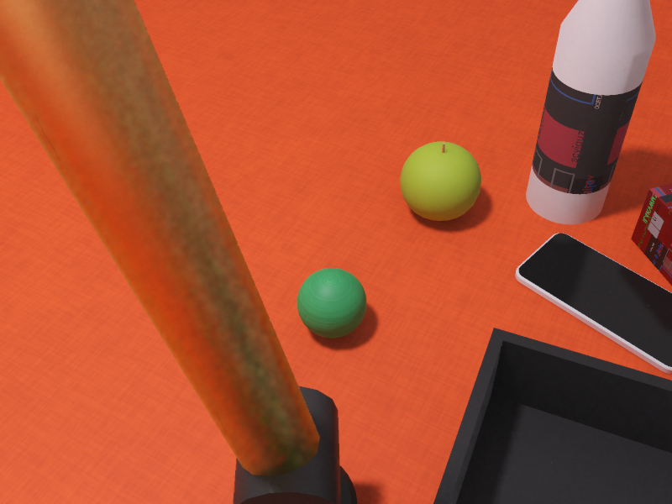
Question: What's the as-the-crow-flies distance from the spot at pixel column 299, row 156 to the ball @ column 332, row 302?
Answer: 261 millimeters

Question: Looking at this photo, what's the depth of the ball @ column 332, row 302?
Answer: 576 millimeters

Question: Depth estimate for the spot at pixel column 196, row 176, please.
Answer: 262 millimeters

